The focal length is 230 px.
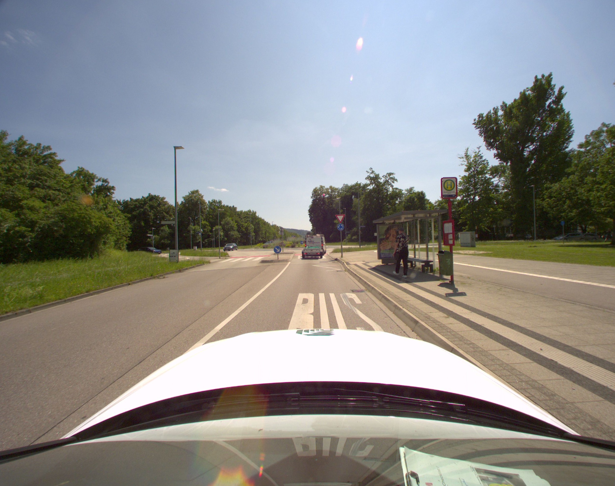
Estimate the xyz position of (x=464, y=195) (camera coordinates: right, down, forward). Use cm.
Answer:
(3576, -1054, 5372)

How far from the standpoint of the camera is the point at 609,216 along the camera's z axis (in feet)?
77.5

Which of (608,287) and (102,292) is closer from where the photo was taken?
(608,287)

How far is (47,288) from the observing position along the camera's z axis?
735 cm

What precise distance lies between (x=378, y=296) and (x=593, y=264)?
8.90 m

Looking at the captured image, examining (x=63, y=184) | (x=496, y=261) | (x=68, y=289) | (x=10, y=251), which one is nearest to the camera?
(x=68, y=289)

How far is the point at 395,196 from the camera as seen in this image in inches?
2332

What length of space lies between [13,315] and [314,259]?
597 inches

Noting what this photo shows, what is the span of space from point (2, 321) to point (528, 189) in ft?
223

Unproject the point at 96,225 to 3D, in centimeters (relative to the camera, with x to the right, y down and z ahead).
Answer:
(-1747, -131, 1872)

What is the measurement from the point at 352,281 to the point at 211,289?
5.14 metres

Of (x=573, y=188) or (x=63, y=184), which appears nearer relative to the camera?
(x=63, y=184)

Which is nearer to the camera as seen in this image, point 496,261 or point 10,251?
point 496,261

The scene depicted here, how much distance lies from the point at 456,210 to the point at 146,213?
89099 mm

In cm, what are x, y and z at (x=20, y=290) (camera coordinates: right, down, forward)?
(-870, 144, 686)

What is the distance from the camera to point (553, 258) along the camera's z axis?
10.5m

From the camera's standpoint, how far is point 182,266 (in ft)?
50.5

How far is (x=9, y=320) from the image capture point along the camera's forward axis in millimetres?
5367

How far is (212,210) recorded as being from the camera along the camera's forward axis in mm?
76052

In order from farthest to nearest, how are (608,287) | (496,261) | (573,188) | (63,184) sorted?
(573,188) > (63,184) > (496,261) > (608,287)

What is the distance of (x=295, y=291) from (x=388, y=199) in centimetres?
6030

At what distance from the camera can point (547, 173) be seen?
1829 inches

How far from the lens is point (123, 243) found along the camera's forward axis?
33.5 m
